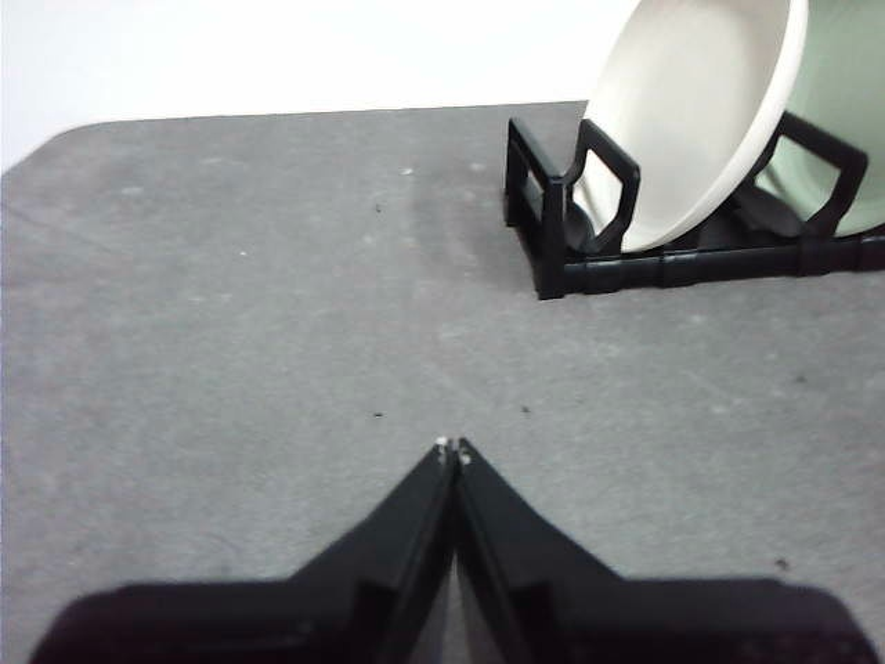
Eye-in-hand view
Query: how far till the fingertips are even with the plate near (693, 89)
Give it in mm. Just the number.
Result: 329
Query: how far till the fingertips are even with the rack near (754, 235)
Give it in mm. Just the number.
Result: 306
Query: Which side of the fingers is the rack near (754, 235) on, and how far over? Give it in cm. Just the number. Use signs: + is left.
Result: -20.3
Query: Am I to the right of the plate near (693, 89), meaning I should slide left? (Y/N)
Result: N
